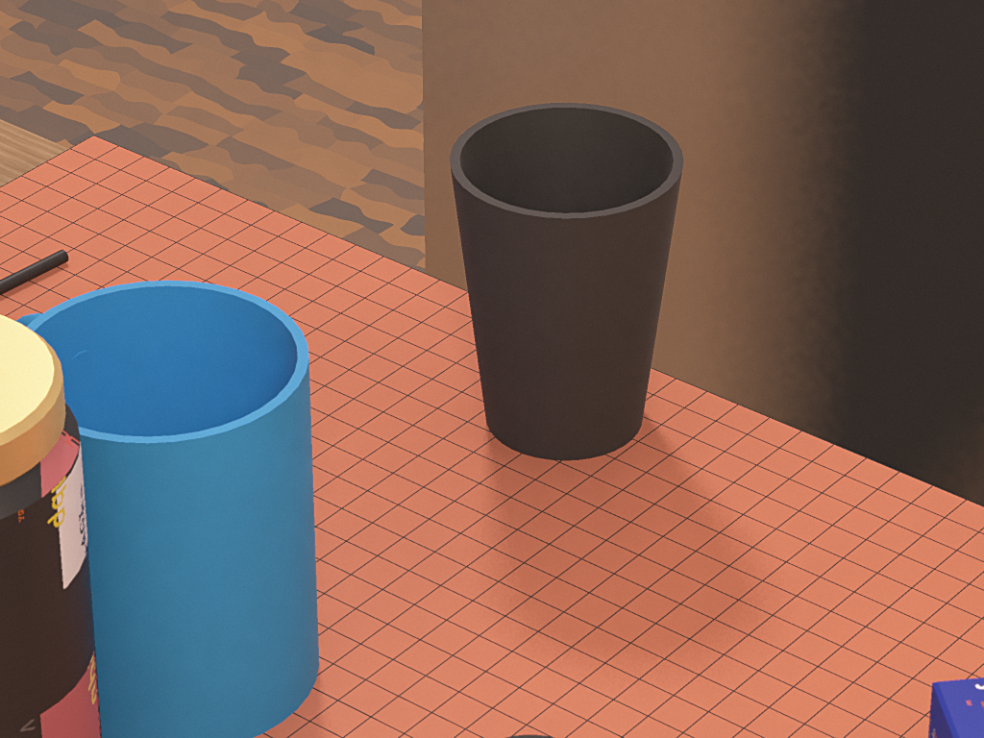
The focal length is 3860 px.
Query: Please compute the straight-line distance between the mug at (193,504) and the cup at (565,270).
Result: 6.5 in
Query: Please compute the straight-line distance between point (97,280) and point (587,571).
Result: 8.8 in
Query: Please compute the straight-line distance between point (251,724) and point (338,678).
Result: 1.4 in
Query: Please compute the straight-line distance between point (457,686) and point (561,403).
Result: 4.5 in
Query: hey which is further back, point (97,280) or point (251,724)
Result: Point (97,280)
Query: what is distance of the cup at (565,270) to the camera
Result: 43.8 in
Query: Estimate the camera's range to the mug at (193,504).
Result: 39.2 in
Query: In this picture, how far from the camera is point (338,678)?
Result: 42.0 in
